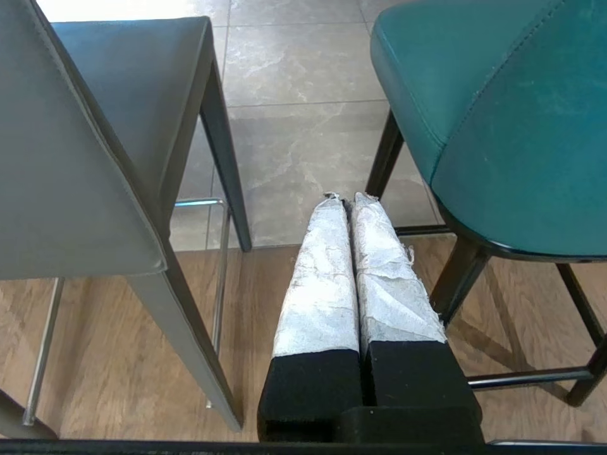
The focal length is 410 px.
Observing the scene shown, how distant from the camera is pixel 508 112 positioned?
10.65 inches

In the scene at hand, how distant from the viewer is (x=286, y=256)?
3.434ft

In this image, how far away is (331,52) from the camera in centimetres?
166.8

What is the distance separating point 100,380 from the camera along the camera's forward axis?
0.857m

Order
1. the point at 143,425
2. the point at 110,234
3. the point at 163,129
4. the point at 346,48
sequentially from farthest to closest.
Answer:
the point at 346,48, the point at 143,425, the point at 163,129, the point at 110,234

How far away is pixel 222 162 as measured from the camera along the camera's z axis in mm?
778

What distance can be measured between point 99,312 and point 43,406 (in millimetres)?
212

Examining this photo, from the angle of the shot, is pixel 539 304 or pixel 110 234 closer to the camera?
pixel 110 234

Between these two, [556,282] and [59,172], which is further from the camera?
[556,282]

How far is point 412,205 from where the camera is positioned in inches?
45.14

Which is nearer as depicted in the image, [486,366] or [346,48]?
[486,366]

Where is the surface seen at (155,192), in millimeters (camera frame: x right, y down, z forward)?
(-135, -32, 378)

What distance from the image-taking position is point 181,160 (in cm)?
44.7

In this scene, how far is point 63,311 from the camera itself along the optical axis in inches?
37.36

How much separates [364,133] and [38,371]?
107.1 centimetres

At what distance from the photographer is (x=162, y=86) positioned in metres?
0.484

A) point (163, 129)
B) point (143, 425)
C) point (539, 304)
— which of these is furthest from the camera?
point (539, 304)

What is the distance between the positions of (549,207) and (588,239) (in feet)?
0.186

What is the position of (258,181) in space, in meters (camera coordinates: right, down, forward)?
(-0.130, -0.134, 1.209)

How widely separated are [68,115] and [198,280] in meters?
0.799

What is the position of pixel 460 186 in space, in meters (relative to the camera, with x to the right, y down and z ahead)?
(0.137, -0.036, 0.357)

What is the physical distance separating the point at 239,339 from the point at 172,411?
0.194 m

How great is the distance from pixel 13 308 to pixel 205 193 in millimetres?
536
